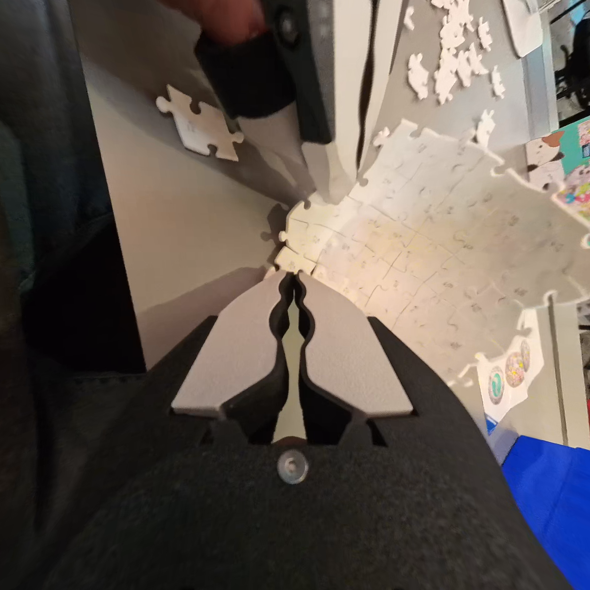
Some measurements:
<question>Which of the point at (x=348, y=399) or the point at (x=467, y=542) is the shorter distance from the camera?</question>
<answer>The point at (x=467, y=542) is the nearer one.</answer>
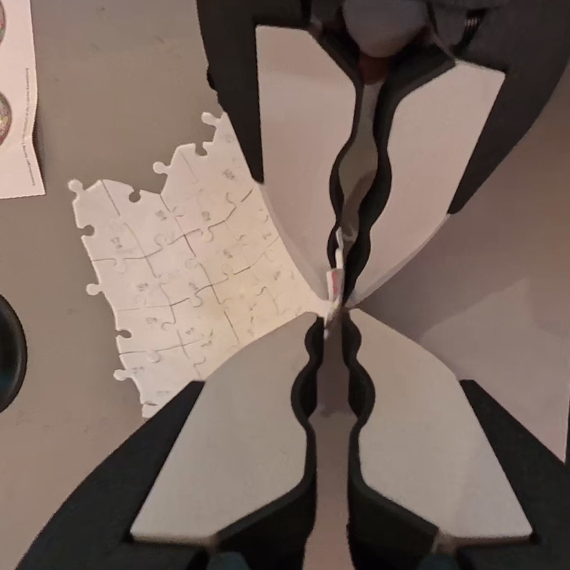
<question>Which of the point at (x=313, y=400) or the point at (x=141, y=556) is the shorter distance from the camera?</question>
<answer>The point at (x=141, y=556) is the nearer one.</answer>
